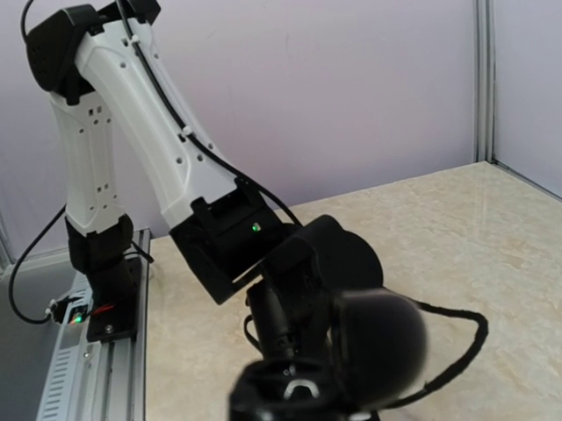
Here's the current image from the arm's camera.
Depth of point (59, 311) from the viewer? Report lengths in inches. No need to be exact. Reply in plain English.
In this image, the depth of point (59, 311) is roughly 25 inches.
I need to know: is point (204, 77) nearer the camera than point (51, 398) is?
No
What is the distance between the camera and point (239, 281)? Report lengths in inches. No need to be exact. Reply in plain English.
From where the picture was taken, point (239, 281) is about 14 inches away.
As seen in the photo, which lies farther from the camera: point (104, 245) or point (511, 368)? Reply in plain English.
Of point (104, 245) and point (511, 368), the more remote from the camera is point (104, 245).
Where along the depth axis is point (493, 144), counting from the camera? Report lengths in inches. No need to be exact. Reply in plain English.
The range from the camera to point (493, 144) is 36 inches.
